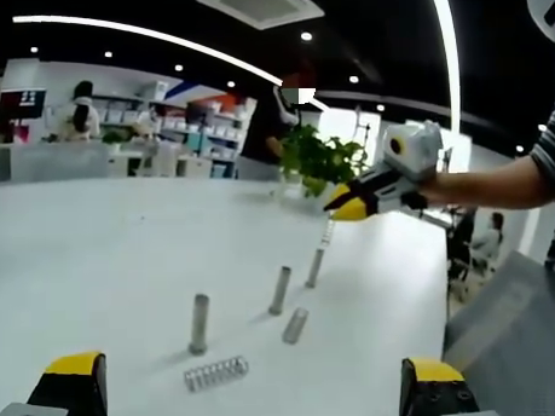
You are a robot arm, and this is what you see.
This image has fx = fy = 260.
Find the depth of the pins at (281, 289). Roughly 0.9 ft.
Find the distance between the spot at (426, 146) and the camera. Close to 0.9 ft.
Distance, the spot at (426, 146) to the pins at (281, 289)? Around 0.8 ft.
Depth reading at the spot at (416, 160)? The camera is 1.0 ft from the spot at (416, 160).
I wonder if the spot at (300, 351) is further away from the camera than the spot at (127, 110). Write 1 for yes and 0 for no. 0
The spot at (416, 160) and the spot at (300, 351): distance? Looks like 0.9 ft.
